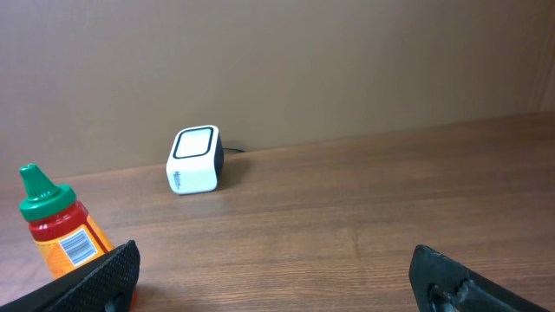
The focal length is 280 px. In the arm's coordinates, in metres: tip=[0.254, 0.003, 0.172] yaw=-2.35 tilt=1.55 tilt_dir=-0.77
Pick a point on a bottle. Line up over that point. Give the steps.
Bottle: at (72, 242)
Where the gripper would land: below the image
Gap right in the image ≈ -0.197 m
Gap up in the image ≈ 0.120 m
Image right, in the arm's axes = (cos(yaw), sin(yaw)) = (cos(-2.35), sin(-2.35)) = (-0.703, -0.711)
Image up, in the arm's axes = (-sin(yaw), cos(yaw)) = (0.711, -0.703)
Move = gap right × image right + gap up × image up = -0.197 × (-0.703, -0.711) + 0.120 × (0.711, -0.703) = (0.224, 0.056) m
New position = tip + move = (0.254, 0.003) + (0.224, 0.056) = (0.478, 0.059) m
Length of the move = √(0.224² + 0.056²) = 0.231 m
Lined up before the move (within 0.02 m)? 0.231 ≥ 0.02, so no
